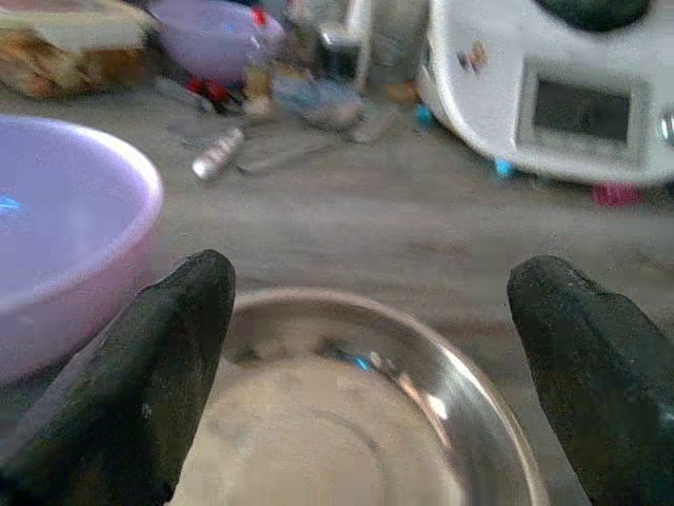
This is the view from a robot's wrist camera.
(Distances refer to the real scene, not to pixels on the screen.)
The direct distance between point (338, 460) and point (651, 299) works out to 9.6 inches.
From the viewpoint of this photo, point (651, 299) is 11.0 inches away.
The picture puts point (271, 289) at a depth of 9.0 inches.
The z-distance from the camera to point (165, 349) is 2.5 inches.
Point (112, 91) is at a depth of 16.2 inches.
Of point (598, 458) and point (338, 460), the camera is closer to point (598, 458).
